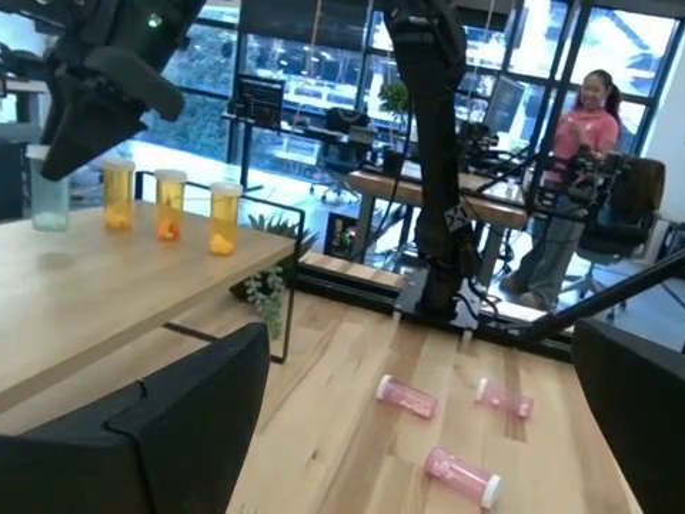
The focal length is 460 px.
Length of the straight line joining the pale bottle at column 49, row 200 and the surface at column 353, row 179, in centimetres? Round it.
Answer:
170 centimetres
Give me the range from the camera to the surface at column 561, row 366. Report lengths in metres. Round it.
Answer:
0.63 metres
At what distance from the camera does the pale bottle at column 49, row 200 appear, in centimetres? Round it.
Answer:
37 centimetres
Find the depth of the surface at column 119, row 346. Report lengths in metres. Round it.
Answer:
0.28 metres
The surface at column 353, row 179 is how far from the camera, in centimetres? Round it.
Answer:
202 centimetres
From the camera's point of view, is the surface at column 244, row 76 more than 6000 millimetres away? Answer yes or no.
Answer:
no
